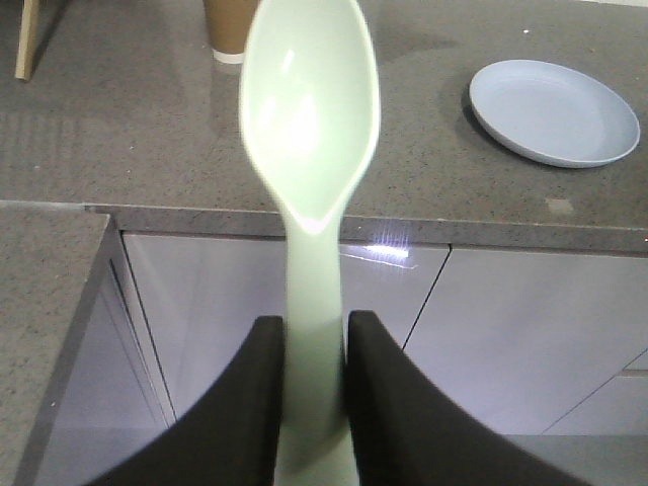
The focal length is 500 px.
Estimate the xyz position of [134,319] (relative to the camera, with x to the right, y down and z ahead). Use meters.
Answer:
(-0.265, 0.147, 0.745)

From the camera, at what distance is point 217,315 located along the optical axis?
2.419 ft

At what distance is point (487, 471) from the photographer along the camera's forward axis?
0.061 meters

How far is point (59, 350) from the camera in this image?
1.430 feet

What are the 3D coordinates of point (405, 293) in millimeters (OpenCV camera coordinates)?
(131, 101, 700)

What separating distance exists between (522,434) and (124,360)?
92.4 cm

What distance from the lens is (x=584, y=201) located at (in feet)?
1.997

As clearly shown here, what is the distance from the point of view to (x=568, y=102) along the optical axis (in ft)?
2.411

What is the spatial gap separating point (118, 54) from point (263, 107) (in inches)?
27.68

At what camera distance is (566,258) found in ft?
2.087

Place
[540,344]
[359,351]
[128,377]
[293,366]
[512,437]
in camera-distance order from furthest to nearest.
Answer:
[512,437] → [540,344] → [128,377] → [293,366] → [359,351]

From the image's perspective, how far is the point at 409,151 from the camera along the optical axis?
64.7 cm

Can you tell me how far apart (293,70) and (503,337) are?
2.518 ft

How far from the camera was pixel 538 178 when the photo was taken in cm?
63.1

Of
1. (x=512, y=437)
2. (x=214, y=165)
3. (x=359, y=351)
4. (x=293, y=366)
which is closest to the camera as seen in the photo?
(x=359, y=351)

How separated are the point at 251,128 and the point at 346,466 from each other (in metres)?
0.089

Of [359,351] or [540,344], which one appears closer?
[359,351]

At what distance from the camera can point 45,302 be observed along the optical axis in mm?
465

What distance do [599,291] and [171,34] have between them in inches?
29.00

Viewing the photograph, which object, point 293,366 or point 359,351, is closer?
point 359,351

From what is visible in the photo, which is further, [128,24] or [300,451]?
[128,24]

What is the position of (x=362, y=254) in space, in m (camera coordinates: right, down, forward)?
(0.064, 0.043, 0.631)

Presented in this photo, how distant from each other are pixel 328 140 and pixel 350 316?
0.147 ft
